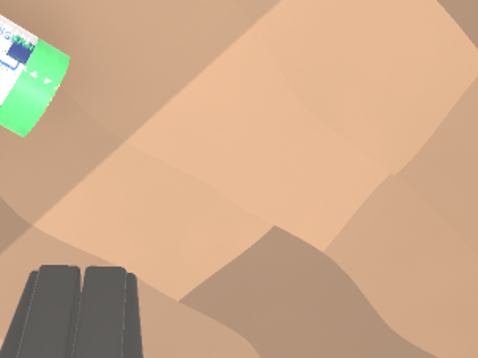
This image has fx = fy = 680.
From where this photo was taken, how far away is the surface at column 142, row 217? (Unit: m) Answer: 0.221
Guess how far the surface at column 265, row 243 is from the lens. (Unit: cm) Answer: 23.4
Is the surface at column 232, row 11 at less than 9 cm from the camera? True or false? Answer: False
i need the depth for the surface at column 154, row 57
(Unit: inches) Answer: 7.7
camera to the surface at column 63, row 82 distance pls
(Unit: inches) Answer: 7.7
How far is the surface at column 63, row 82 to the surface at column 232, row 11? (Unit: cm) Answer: 5.4
